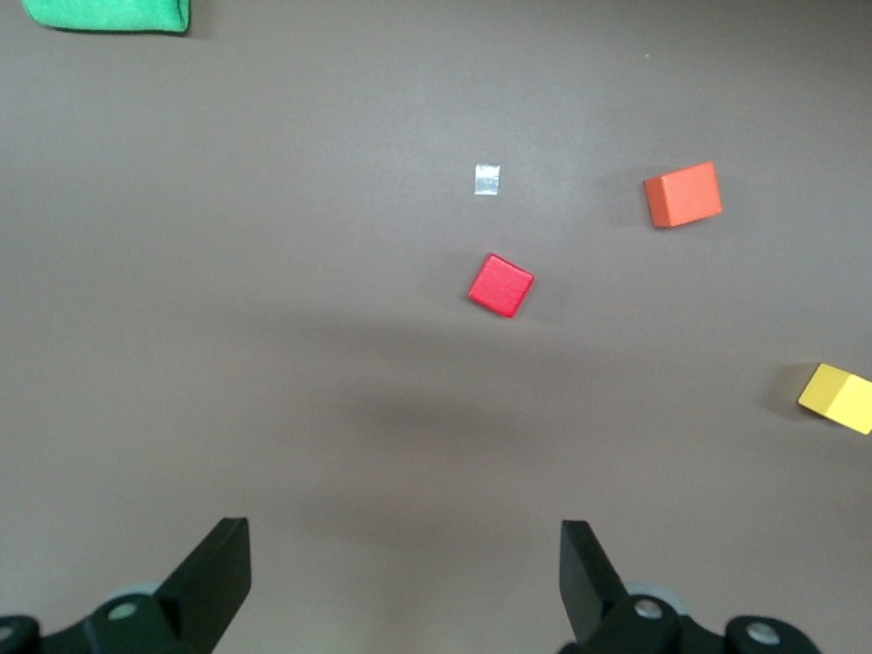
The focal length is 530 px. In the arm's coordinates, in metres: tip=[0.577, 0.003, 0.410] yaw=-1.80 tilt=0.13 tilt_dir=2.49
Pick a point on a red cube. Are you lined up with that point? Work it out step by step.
Red cube: pixel (500, 285)
Where the gripper would land: (451, 310)
Error right in the image ≈ 0.051 m
Error up in the image ≈ 0.029 m
Image right, in the arm's axes = (cos(yaw), sin(yaw)) = (cos(-1.80), sin(-1.80)) = (-0.227, -0.974)
Image up, in the arm's axes = (-sin(yaw), cos(yaw)) = (0.974, -0.227)
Move = error right × image right + error up × image up = 0.051 × (-0.227, -0.974) + 0.029 × (0.974, -0.227) = (0.017, -0.056) m
Goal = tip + move = (0.577, 0.003) + (0.017, -0.056) = (0.594, -0.053) m
Length of the move = √(0.017² + (-0.056)²) = 0.059 m
Lined up (within 0.02 m)? 0.059 ≥ 0.02, so no
